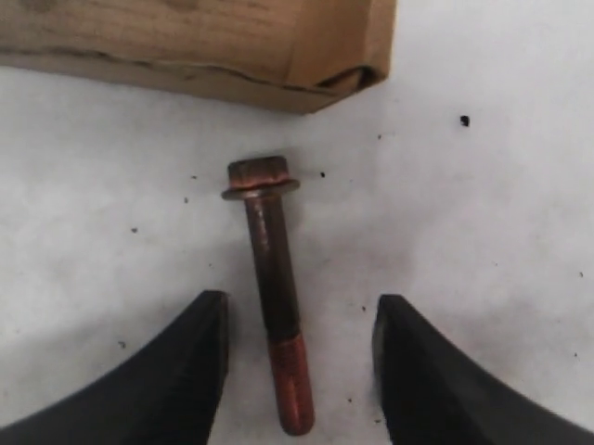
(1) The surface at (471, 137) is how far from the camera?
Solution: 149 mm
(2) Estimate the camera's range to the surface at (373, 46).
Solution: 94 mm
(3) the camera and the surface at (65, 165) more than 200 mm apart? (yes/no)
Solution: no
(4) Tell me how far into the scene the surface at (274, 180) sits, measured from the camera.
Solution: 117 mm
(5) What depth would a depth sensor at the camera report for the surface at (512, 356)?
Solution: 152 mm
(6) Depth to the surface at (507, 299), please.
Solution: 151 mm
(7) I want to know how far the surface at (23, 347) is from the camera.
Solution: 113 mm
